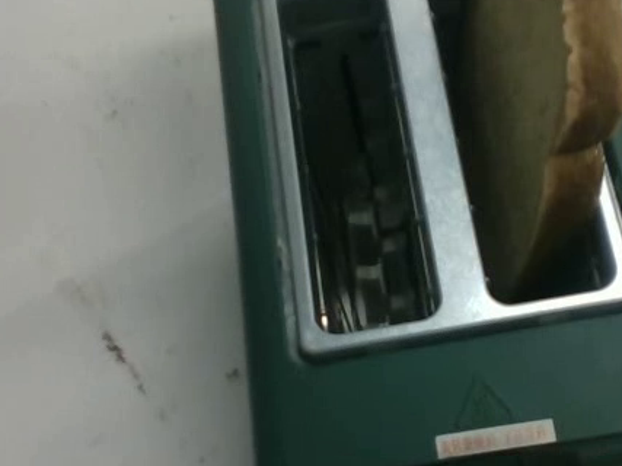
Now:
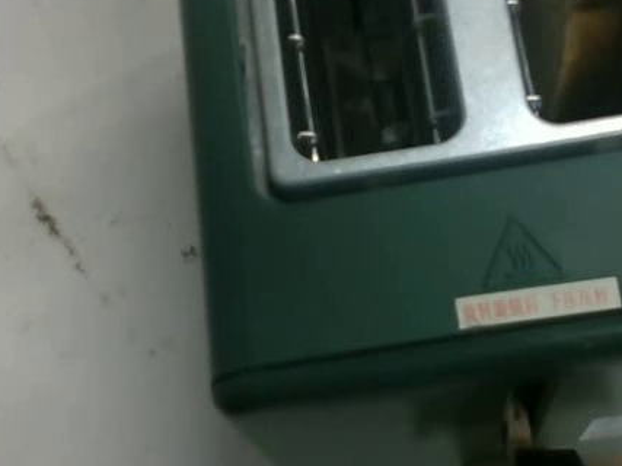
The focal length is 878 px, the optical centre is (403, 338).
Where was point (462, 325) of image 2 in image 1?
[440, 456]
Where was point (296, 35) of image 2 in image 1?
[314, 235]
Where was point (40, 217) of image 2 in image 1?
[109, 347]
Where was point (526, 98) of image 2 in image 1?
[484, 283]
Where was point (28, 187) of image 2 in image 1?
[99, 322]
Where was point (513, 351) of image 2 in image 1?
out of view
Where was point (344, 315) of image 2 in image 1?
[354, 449]
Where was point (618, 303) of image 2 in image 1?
[553, 438]
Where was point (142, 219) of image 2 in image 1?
[192, 347]
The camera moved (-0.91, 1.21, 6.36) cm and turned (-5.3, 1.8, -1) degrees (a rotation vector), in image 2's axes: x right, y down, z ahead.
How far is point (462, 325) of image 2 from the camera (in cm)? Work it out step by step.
In image 1: (440, 456)
Lens distortion: small
Corrected for the turn = (440, 456) rotated by (5.3, -1.8, 1) degrees = (411, 374)
Shift in x = 411 - 462 = -51 px
Pixels from centre = 411 - 403 = 8 px
Depth = (focal length × move right - pixels from centre × move ahead) / shift = (878 × (-0.91) - 8 × 6.36) / (-51) = (-798.98 - 50.88) / (-51) = -849.86 / (-51) = 16.7 cm
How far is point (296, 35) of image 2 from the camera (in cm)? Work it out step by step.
In image 1: (314, 235)
Lens distortion: small
Corrected for the turn = (314, 235) rotated by (5.3, -1.8, 1) degrees = (287, 149)
Shift in y = 149 - 35 = 114 px
Pixels from centre = 149 - 338 = -189 px
Depth = (focal length × move down - pixels from centre × move ahead) / shift = (878 × 1.21 - (-189) × 6.36) / 114 = (1062.38 - (-1202.04)) / 114 = 2264.42 / 114 = 19.9 cm
